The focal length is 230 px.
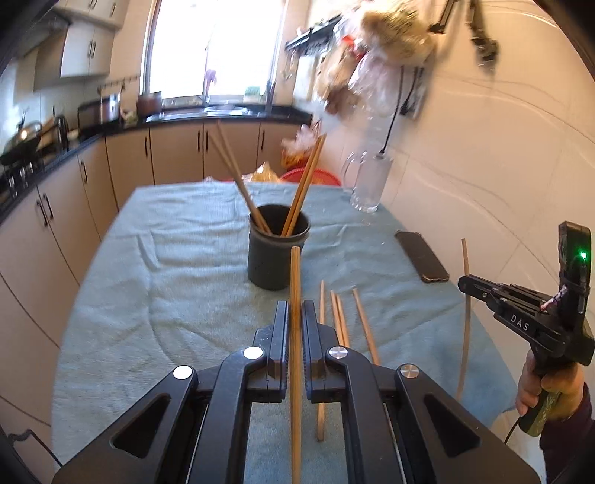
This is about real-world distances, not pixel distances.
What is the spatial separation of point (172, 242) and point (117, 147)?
1355 mm

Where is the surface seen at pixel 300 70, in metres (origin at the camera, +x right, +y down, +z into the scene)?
(0.032, -1.362, 1.366)

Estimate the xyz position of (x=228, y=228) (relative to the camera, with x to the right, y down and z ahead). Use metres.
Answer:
(-0.132, -0.038, 0.431)

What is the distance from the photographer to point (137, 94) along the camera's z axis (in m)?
1.222

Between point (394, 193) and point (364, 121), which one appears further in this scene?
point (364, 121)

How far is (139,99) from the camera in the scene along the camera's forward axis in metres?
1.154

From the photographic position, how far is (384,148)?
2.386 ft

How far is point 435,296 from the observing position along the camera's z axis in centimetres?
37.3

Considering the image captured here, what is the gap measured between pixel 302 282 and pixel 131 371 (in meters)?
0.284

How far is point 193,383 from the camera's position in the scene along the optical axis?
61 millimetres

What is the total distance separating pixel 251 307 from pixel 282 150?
137.9 centimetres

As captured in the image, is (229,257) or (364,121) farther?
(364,121)

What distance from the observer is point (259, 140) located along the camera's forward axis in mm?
1377

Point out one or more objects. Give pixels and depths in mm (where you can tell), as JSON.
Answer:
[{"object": "black phone", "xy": [422, 257], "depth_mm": 451}, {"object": "glass mug", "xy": [368, 184]}, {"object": "dark utensil holder", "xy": [277, 257], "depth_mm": 292}, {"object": "wooden chopstick", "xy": [296, 277]}]

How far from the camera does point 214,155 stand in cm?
135.4

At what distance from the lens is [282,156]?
1.333 m

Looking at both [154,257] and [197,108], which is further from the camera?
[197,108]

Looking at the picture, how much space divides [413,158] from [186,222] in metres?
0.674
